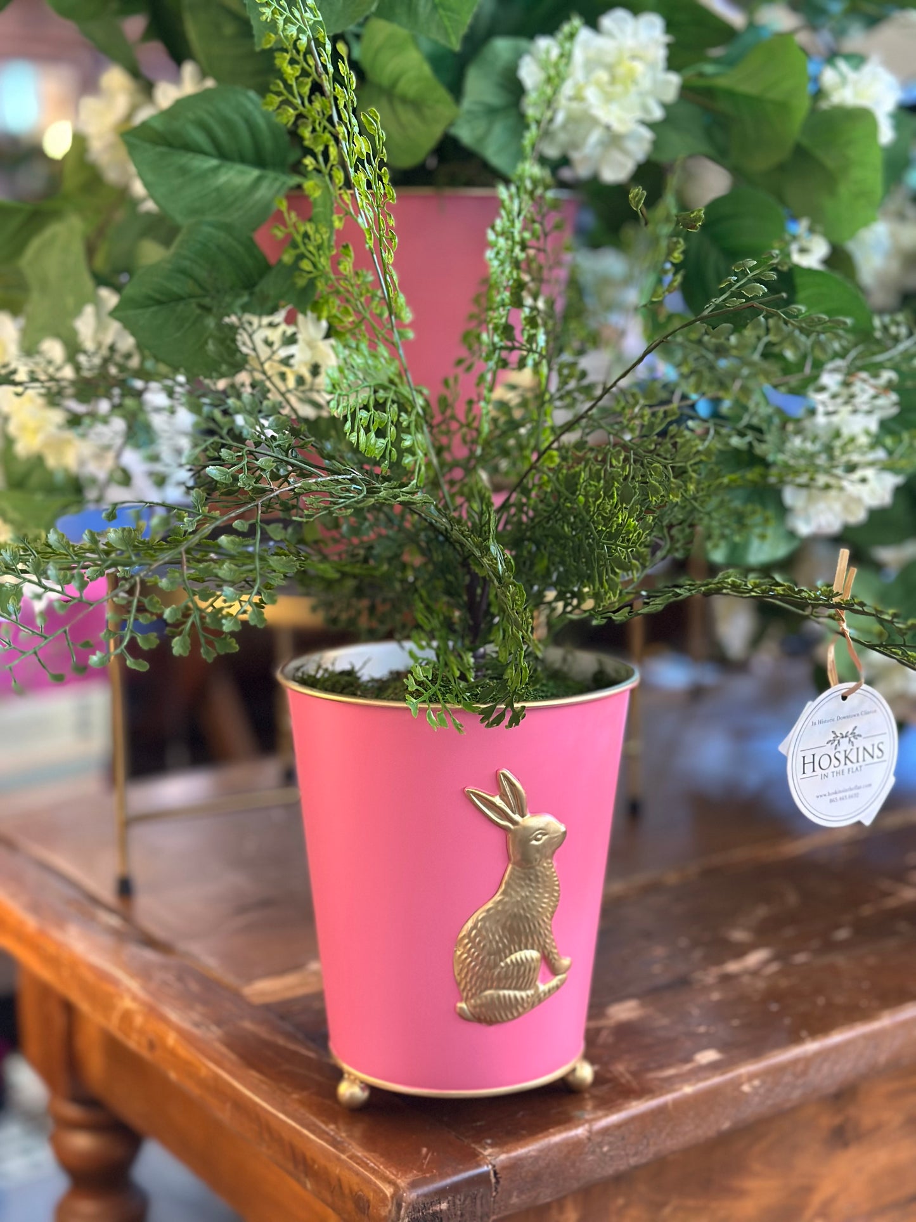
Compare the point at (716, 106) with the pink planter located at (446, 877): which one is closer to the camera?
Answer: pink planter located at (446, 877)
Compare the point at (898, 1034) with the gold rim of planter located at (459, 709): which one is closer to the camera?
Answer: gold rim of planter located at (459, 709)
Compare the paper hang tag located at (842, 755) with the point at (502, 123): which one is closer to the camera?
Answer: paper hang tag located at (842, 755)
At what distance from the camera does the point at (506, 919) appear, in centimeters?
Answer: 77.3
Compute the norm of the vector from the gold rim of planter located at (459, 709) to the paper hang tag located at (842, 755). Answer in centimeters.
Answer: 16.9
